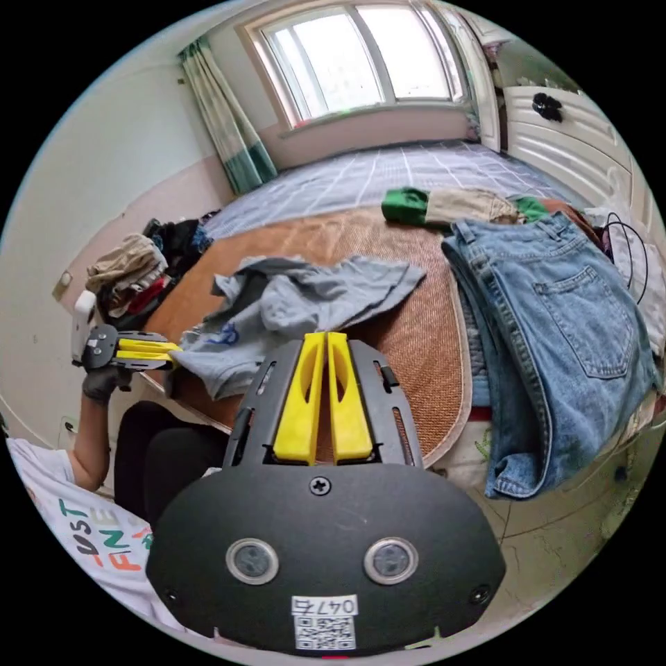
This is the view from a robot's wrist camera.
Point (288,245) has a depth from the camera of five hundred sixty-six millimetres.
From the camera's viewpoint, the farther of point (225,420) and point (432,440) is point (225,420).
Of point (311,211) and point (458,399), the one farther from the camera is point (311,211).
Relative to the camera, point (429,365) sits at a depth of two hundred fifty-six millimetres.
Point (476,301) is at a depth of two hundred fifty-six millimetres.
